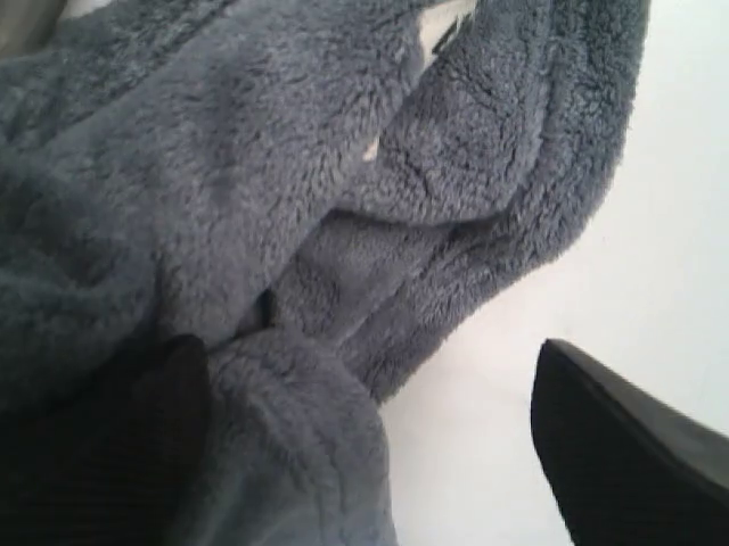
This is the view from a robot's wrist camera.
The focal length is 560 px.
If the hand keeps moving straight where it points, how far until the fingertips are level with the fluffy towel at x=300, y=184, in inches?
0.8 inches
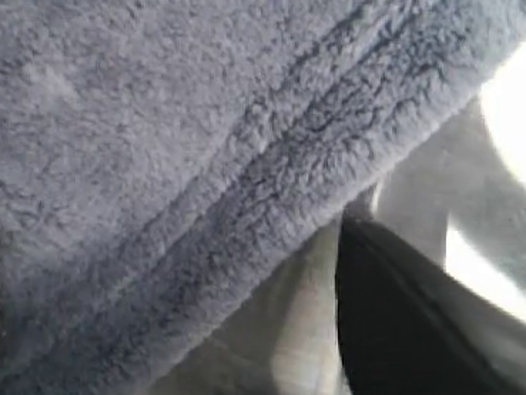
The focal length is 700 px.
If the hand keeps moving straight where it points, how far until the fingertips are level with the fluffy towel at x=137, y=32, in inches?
0.5 inches
